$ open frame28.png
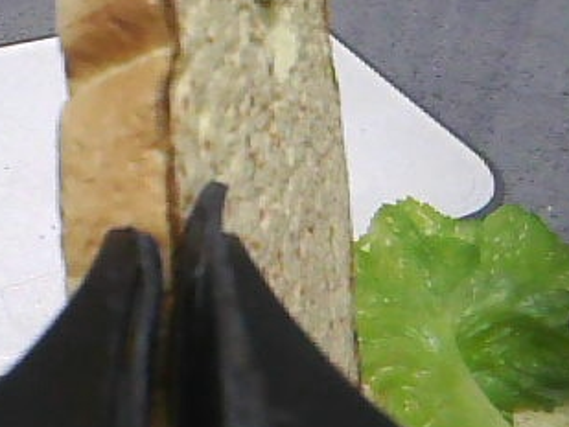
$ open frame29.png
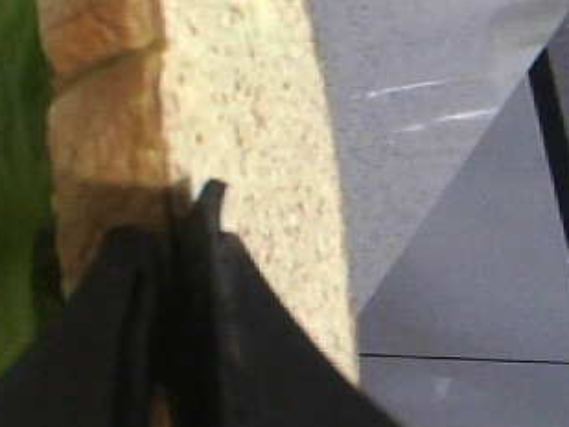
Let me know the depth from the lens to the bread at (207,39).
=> 14.2 centimeters
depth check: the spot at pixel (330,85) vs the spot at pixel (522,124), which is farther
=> The spot at pixel (522,124)
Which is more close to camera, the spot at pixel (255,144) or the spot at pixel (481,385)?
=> The spot at pixel (255,144)
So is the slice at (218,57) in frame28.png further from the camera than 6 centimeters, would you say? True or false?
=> True
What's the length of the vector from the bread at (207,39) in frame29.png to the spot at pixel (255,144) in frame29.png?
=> 2.6 centimeters
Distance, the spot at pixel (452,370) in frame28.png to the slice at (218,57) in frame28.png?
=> 23.5 centimeters
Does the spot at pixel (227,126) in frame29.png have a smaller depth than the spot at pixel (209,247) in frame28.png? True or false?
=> False
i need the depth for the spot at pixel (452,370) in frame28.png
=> 34.9 centimeters
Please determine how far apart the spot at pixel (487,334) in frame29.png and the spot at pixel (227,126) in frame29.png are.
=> 100.4 centimeters
